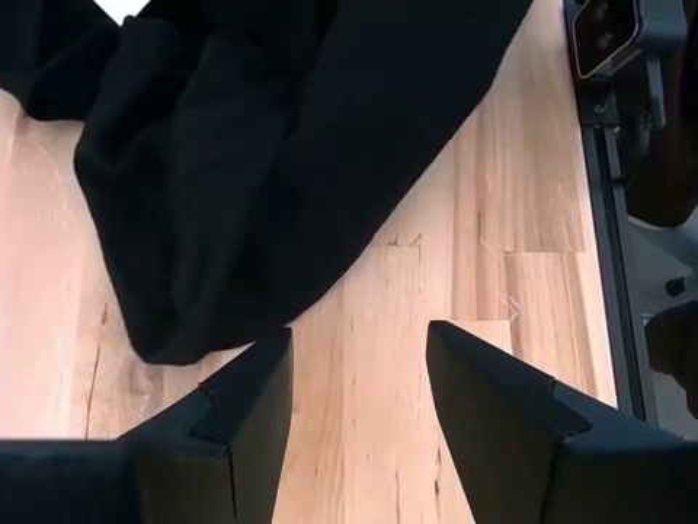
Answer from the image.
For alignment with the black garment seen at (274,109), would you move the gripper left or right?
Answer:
Left
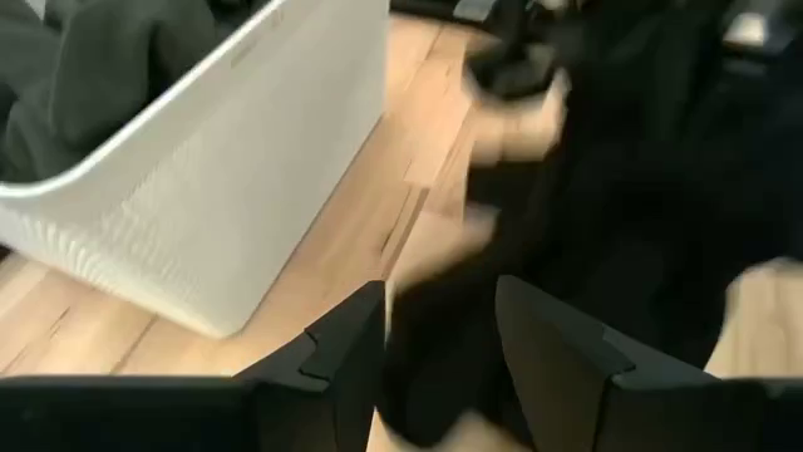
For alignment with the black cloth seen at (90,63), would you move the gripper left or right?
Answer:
Left
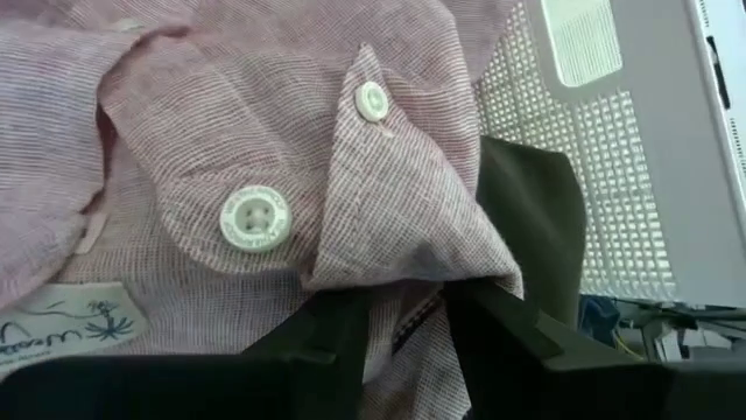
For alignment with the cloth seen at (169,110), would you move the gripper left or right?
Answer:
Left
